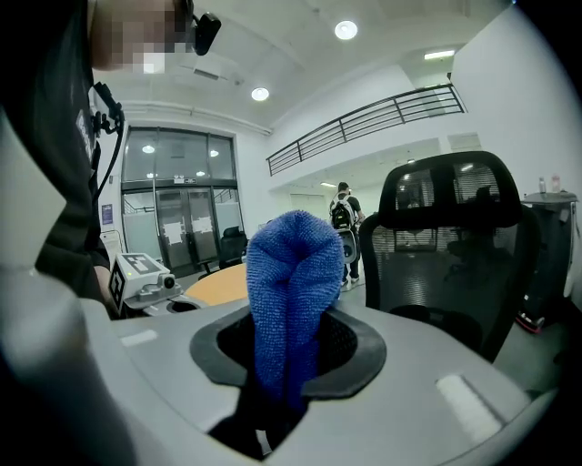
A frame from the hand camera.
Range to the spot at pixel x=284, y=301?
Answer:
0.07 m.
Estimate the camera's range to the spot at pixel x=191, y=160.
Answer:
3.45 m.
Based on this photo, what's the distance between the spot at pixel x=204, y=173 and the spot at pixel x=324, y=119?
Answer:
4.03 m.
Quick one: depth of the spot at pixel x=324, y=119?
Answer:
3.41 m.
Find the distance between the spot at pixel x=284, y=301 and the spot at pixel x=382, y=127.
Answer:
4.07 m.
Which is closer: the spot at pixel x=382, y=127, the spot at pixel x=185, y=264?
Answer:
The spot at pixel x=382, y=127.
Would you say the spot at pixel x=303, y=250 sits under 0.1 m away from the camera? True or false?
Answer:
True.
